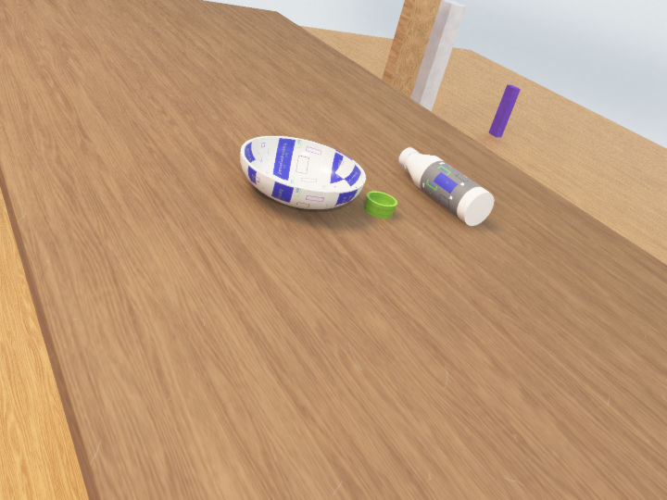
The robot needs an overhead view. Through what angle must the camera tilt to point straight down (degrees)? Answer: roughly 61°
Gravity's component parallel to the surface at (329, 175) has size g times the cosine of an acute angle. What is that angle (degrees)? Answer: roughly 52°
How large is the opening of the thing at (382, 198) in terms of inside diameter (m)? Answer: roughly 0.033 m
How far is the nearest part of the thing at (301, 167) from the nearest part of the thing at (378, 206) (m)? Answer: roughly 0.015 m
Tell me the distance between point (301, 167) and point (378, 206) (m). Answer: roughly 0.121 m
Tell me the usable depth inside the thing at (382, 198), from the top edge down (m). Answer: roughly 0.016 m
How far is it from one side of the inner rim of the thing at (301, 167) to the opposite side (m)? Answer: roughly 0.146 m
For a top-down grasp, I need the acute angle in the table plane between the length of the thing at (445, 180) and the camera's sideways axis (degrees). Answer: roughly 57°
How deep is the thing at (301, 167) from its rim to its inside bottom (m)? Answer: roughly 0.041 m
